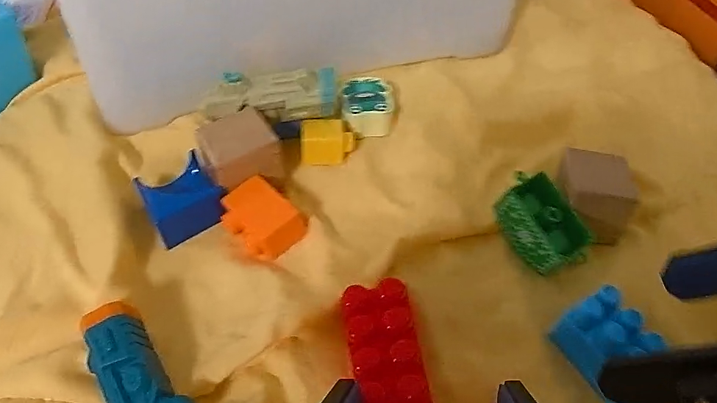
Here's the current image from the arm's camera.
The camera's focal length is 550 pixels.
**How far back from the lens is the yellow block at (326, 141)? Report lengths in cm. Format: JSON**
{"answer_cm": 23.9}

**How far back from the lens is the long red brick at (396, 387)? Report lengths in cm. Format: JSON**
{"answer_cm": 16.7}

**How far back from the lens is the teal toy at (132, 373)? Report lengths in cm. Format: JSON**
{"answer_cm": 15.7}

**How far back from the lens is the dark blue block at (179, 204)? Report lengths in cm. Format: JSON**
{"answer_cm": 20.7}

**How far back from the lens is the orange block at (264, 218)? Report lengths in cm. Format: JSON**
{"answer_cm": 20.9}

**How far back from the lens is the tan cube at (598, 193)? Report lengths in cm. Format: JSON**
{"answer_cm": 21.4}

